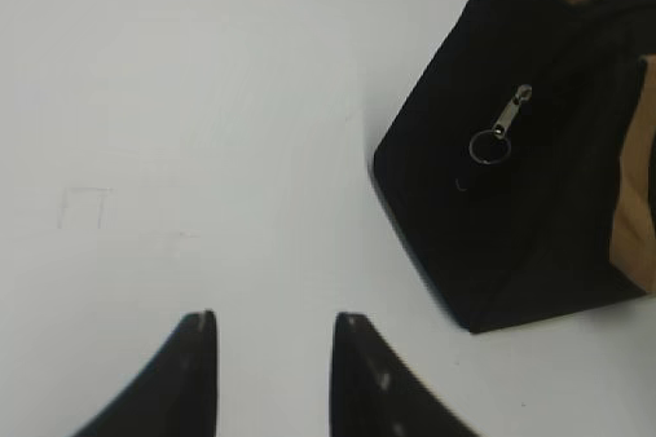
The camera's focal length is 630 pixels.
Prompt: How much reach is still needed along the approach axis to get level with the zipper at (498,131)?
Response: 23.6 centimetres.

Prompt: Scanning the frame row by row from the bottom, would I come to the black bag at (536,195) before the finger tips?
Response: No.

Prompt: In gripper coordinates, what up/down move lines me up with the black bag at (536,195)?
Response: Down 4.5 centimetres.

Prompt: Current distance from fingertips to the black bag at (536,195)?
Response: 25.1 centimetres.

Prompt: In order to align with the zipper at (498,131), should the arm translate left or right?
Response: Right.

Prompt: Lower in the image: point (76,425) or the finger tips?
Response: Point (76,425).

